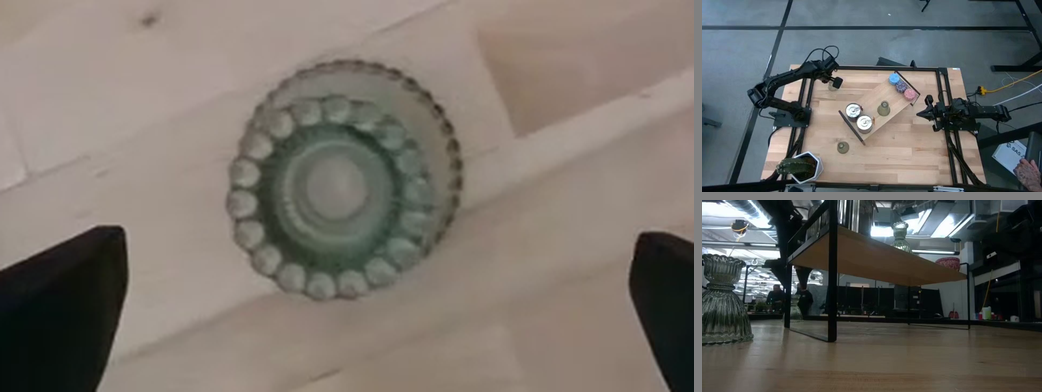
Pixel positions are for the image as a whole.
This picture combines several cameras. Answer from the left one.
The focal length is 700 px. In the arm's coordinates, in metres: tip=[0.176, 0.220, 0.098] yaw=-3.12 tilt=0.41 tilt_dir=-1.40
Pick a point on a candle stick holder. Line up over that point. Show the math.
Candle stick holder: pixel (340, 180)
Going straight down, the gripper lands at: (373, 245)
Error right in the image ~ -0.007 m
Error up in the image ~ 0.012 m
Image right, in the arm's axes = (cos(yaw), sin(yaw)) = (cos(-3.12), sin(-3.12)) = (-1.000, -0.022)
Image up, in the arm's axes = (-sin(yaw), cos(yaw)) = (0.022, -1.000)
Move = error right * image right + error up * image up = -0.007 * (-1.000, -0.022) + 0.012 * (0.022, -1.000) = (0.007, -0.012) m
New position = tip + move = (0.176, 0.220) + (0.007, -0.012) = (0.183, 0.208) m
Distance to move = sqrt(0.007**2 + (-0.012)**2) = 0.014 m
Lined up before moving (within 0.02 m)? 0.014 < 0.02, so yes
